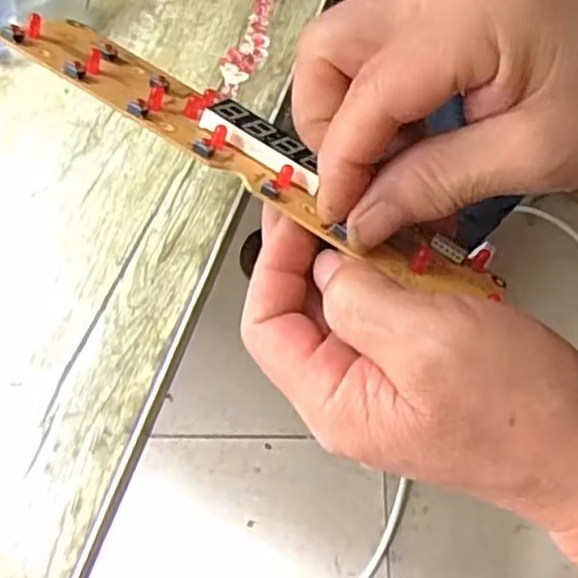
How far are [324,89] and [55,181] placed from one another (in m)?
0.19

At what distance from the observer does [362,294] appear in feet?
0.68

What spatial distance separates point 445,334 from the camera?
0.640ft

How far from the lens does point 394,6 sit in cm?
20.9

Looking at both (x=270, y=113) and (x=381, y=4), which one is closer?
(x=381, y=4)

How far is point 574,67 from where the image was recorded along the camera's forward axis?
0.19m

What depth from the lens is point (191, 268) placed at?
1.085 feet

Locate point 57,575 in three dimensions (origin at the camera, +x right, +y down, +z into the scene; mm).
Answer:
(-93, 114, 292)

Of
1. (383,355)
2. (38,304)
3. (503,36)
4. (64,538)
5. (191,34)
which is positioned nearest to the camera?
(503,36)

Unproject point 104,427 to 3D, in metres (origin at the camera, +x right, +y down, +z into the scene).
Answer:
(-0.080, 0.060, 0.309)

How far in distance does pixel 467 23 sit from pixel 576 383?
0.354ft

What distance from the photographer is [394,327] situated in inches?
7.89

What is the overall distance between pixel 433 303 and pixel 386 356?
0.02 metres

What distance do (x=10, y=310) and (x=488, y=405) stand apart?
229 mm

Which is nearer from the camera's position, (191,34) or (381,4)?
(381,4)

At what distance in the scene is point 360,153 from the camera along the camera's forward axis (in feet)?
0.69

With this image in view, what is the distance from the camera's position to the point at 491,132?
0.21 metres

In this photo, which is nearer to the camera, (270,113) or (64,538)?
(64,538)

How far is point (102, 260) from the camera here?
335 mm

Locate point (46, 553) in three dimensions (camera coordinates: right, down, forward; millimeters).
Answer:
(-99, 107, 295)

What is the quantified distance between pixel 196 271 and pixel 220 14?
156mm

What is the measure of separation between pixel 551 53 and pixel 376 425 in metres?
0.12

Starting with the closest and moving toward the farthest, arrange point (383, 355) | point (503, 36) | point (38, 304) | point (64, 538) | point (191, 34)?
point (503, 36)
point (383, 355)
point (64, 538)
point (38, 304)
point (191, 34)
